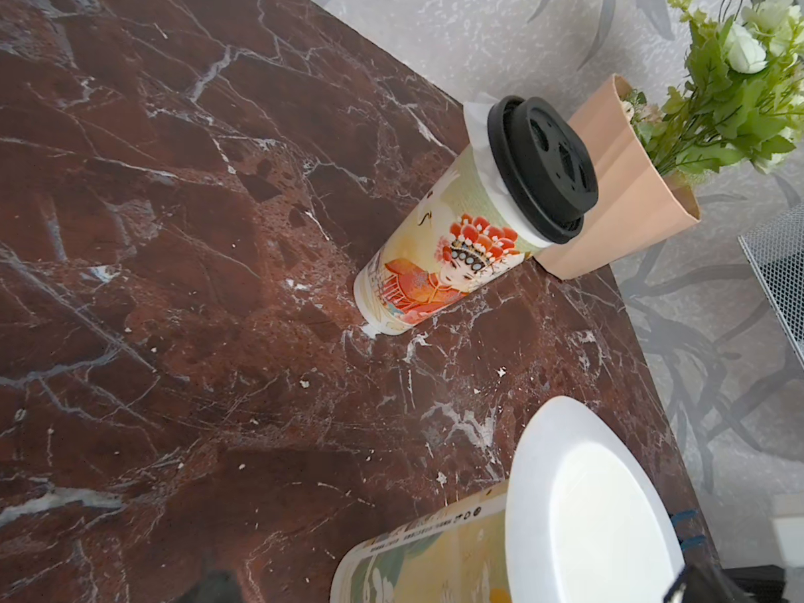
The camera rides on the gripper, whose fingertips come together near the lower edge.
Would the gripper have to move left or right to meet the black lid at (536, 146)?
Right.

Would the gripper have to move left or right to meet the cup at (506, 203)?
Right.

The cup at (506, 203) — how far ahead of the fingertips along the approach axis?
201 mm.

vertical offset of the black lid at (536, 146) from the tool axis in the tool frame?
Up 66 mm.

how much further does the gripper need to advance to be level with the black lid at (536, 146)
202 mm.

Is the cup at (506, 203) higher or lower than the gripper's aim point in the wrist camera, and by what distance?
Up 37 mm.

